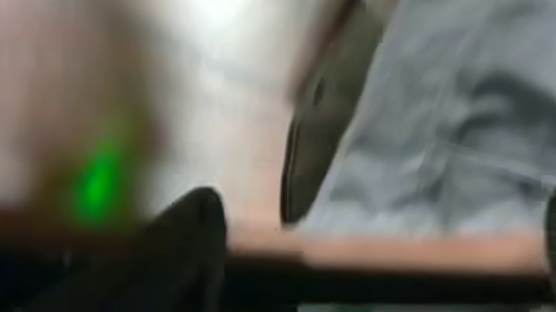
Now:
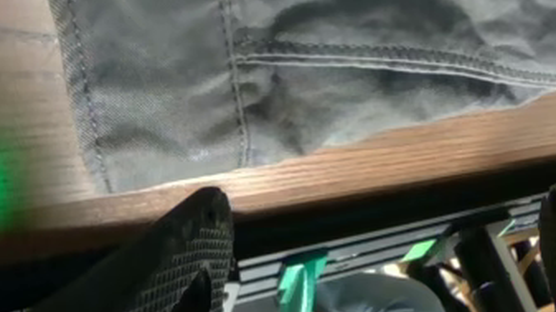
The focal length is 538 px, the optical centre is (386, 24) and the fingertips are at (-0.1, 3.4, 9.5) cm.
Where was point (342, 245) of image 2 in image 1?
[384, 309]
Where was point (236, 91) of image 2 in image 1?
[421, 171]
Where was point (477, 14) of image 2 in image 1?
out of view
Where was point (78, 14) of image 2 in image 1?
[368, 97]
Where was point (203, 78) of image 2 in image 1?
[411, 156]
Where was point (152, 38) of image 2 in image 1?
[397, 120]
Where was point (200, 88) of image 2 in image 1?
[407, 164]
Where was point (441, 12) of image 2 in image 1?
out of view
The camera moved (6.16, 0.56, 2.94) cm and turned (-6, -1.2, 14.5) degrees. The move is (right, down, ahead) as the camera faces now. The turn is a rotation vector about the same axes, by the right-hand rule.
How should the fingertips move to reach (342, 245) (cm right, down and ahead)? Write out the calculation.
In image 1: (384, 309)
Lens distortion: small
Corrected for the turn = (384, 309) rotated by (6, 1.2, -14.5) degrees = (456, 232)
Shift in x = 456 - 342 = 114 px
Pixels from centre = 456 - 386 = 70 px
Depth = (focal length * move right - pixels from centre * move ahead) / shift = (538 * 6.16 - 70 * 2.94) / 114 = (3314.08 - 205.8) / 114 = 3108.28 / 114 = 27.3 cm
Right of the camera = (x - centre x) * depth / focal length = (342 - 386) * 27.3 / 538 = -2.2 cm
Down from the camera = (y - centre y) * depth / focal length = (245 - 24) * 27.3 / 538 = 11.2 cm
Offset = (right, down, depth) - fingertips = (-2.2, 11.2, 27.3) - (-0.1, 3.4, 9.5) = (-2.1, 7.8, 17.8) cm
Is that point where the fingertips would close? no
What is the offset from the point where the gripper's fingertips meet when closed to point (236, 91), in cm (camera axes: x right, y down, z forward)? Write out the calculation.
In image 1: (421, 171)
Lens distortion: small
Corrected for the turn = (421, 171) rotated by (6, 1.2, -14.5) degrees = (459, 98)
Shift in x = 459 - 236 = 223 px
Pixels from centre = 459 - 386 = 73 px
Depth = (focal length * move right - pixels from centre * move ahead) / shift = (538 * 6.16 - 73 * 2.94) / 223 = (3314.08 - 214.62) / 223 = 3099.46 / 223 = 13.9 cm
Right of the camera = (x - centre x) * depth / focal length = (236 - 386) * 13.9 / 538 = -3.9 cm
Down from the camera = (y - centre y) * depth / focal length = (91 - 24) * 13.9 / 538 = 1.7 cm
Offset = (right, down, depth) - fingertips = (-3.9, 1.7, 13.9) - (-0.1, 3.4, 9.5) = (-3.8, -1.7, 4.4) cm
Is that point where the fingertips would close? no
